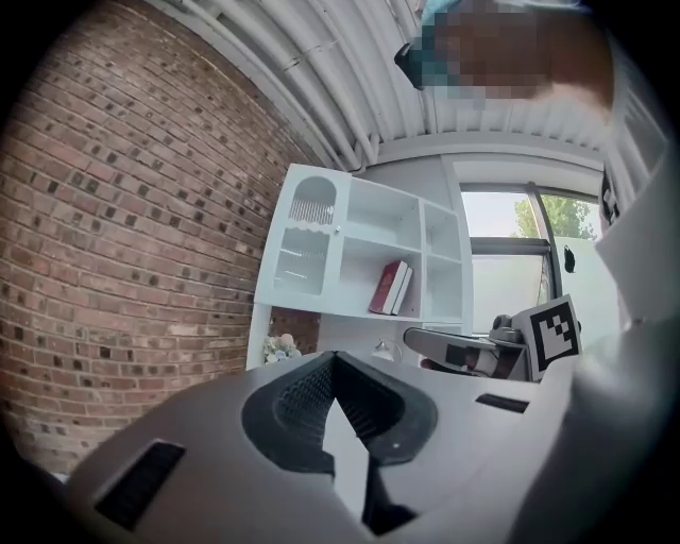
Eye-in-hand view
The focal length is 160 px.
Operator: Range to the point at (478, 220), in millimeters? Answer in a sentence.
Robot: Looking through the camera, the point at (478, 220) is about 1231 millimeters away.
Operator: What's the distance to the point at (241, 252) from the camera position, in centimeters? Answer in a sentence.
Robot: From the lens, the point at (241, 252) is about 73.5 centimeters away.
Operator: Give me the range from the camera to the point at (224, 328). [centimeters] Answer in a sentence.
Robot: The depth of the point at (224, 328) is 65.0 centimeters.
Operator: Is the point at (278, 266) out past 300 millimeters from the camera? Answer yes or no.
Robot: yes
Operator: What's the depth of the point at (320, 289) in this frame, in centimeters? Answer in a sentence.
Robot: Along the camera's viewing axis, the point at (320, 289) is 59.7 centimeters out.
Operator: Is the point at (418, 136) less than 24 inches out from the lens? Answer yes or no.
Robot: no
